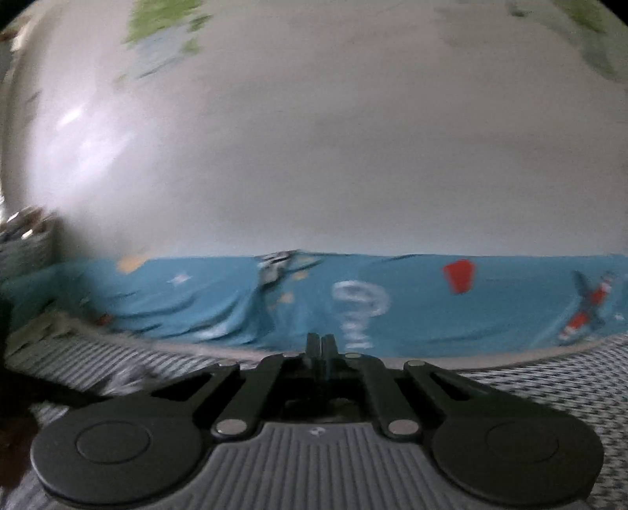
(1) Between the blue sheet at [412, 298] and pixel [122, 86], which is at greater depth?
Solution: pixel [122, 86]
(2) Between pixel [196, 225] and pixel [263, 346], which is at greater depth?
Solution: pixel [196, 225]
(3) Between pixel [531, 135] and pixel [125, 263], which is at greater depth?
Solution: pixel [125, 263]
